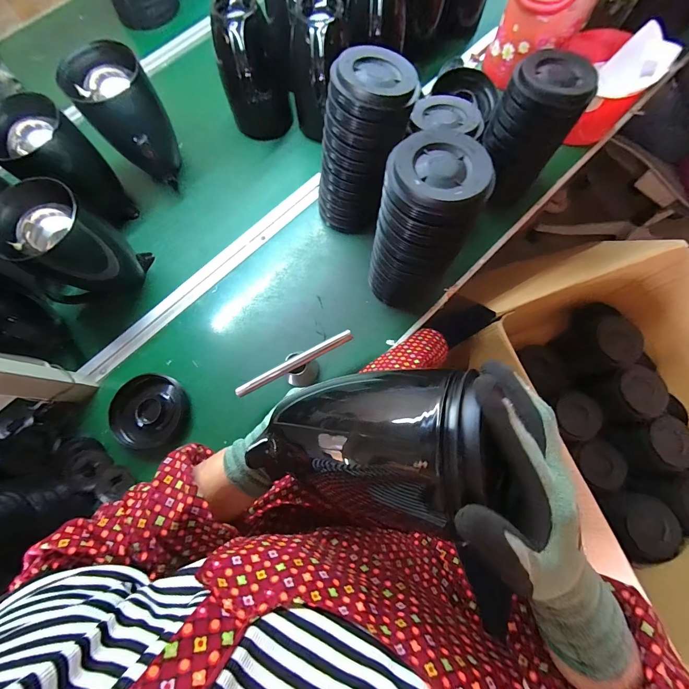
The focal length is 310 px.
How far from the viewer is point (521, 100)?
49.3cm

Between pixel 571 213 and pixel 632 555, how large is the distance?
64.43 inches

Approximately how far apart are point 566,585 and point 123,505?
0.387 meters

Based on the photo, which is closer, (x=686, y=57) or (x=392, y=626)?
(x=392, y=626)

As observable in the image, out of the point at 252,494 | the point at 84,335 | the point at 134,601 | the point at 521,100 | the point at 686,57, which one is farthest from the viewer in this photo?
the point at 686,57

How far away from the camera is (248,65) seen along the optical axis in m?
0.548

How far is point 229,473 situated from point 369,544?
0.576ft

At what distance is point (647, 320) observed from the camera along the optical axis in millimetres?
809

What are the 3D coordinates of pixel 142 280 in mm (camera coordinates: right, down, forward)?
(-399, -126, 619)

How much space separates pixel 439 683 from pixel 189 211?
78.6cm

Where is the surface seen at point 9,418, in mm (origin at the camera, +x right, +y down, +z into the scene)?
(-537, 118, 503)

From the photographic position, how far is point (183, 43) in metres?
0.769

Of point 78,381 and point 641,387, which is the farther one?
point 641,387

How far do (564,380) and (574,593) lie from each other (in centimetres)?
82.6

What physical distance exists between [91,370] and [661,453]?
122.7 centimetres

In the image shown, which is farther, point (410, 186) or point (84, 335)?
point (84, 335)

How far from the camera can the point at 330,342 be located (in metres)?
0.503

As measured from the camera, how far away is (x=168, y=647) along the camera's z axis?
18.3 centimetres

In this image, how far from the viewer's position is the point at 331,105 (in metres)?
0.454

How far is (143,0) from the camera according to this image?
78.6 cm

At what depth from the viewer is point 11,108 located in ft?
1.635

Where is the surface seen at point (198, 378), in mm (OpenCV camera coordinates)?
(-260, 60, 557)

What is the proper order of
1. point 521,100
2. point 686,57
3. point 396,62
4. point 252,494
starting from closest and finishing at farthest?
point 252,494, point 396,62, point 521,100, point 686,57
